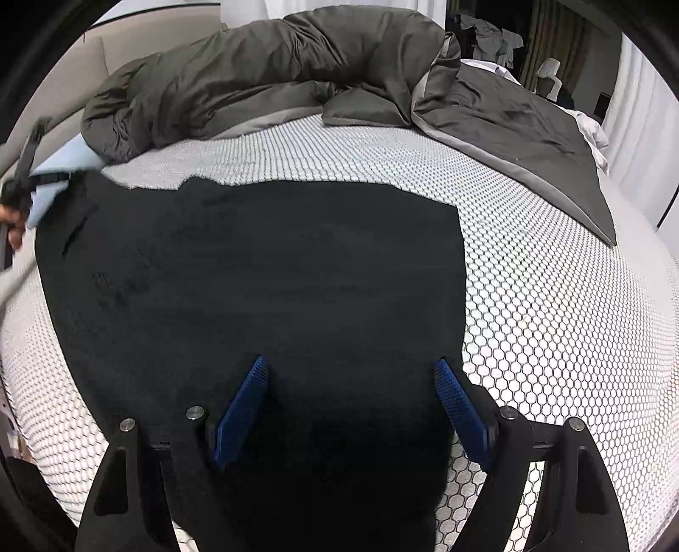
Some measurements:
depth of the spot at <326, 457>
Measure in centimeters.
10.9 cm
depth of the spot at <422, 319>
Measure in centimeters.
15.7 cm
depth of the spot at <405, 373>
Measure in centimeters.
13.4 cm
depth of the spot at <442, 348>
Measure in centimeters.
14.7 cm
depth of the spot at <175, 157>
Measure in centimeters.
40.5 cm
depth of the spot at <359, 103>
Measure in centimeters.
45.7 cm
